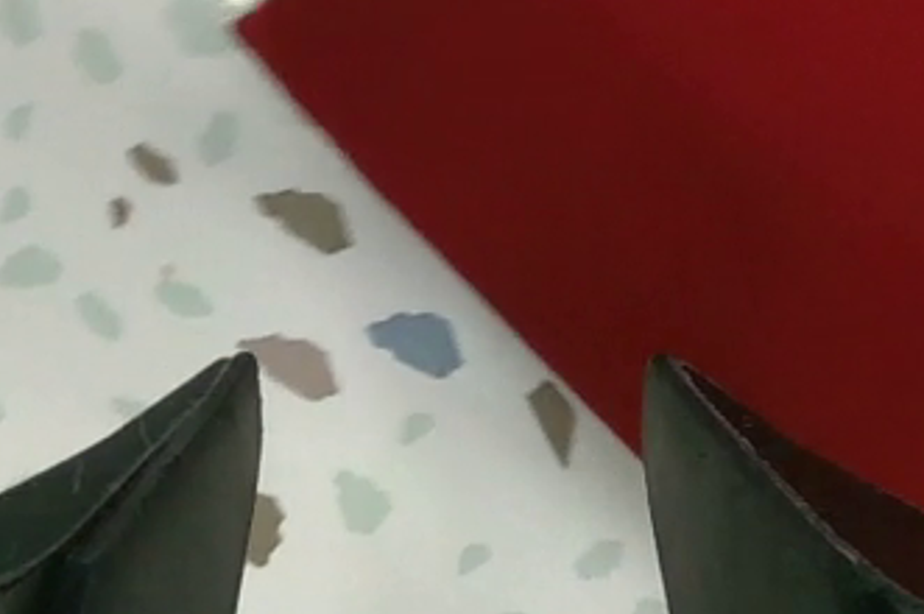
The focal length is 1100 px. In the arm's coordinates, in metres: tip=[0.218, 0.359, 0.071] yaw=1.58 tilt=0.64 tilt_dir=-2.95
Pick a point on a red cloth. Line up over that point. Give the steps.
Red cloth: at (830, 20)
Going straight down, the gripper lands at: (491, 277)
Error right in the image ≈ 0.054 m
Error up in the image ≈ 0.048 m
Image right, in the arm's axes = (cos(yaw), sin(yaw)) = (cos(1.58), sin(1.58)) = (-0.009, 1.000)
Image up, in the arm's axes = (-sin(yaw), cos(yaw)) = (-1.000, -0.009)
Move = error right * image right + error up * image up = 0.054 * (-0.009, 1.000) + 0.048 * (-1.000, -0.009) = (-0.048, 0.054) m
Target = tip + move = (0.218, 0.359) + (-0.048, 0.054) = (0.170, 0.413) m
Distance to move = sqrt((-0.048)^2 + 0.054^2) = 0.072 m
Lined up before the move (within 0.02 m)? 0.072 >= 0.02, so no
